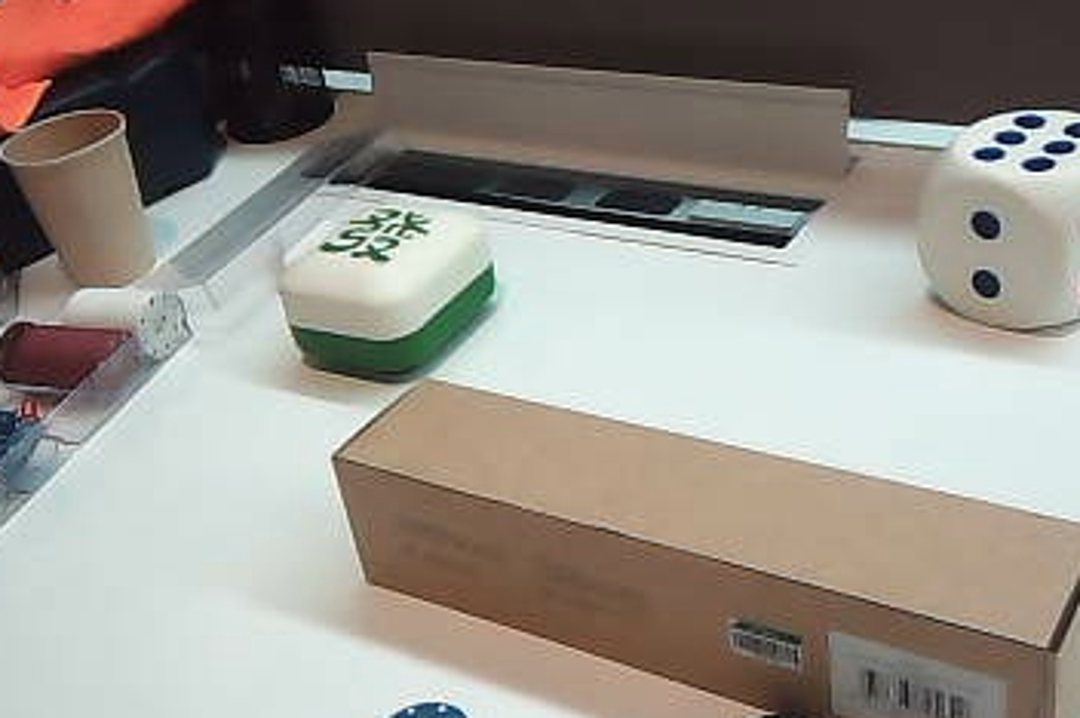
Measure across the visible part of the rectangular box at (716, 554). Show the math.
True size ≈ 9.1 cm
Endpoints: (687, 685), (741, 448)
Size in pixels = √((741 - 687)² + (685 - 448)²) = 243 px
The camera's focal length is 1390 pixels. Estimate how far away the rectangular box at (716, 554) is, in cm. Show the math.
Depth = focal length · true size / size in pixels = 1390 · 9.1 / 243 = 52.1 cm
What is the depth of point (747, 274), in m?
0.770
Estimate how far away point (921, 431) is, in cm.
63.0
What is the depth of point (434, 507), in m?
0.551
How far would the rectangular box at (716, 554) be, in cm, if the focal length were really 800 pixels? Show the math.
Depth = focal length · true size / size in pixels = 800 · 9.1 / 243 = 30.0 cm
